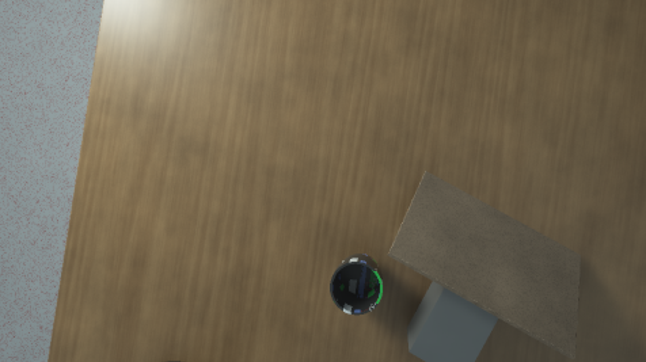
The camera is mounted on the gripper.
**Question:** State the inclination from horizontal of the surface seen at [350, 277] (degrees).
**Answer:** 0

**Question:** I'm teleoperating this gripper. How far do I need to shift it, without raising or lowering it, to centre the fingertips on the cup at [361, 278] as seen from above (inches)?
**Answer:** 2.0

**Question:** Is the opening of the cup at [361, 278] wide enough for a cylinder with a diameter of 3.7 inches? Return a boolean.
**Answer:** False

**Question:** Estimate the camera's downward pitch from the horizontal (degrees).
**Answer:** 82

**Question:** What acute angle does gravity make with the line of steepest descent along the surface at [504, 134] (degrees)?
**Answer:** 90

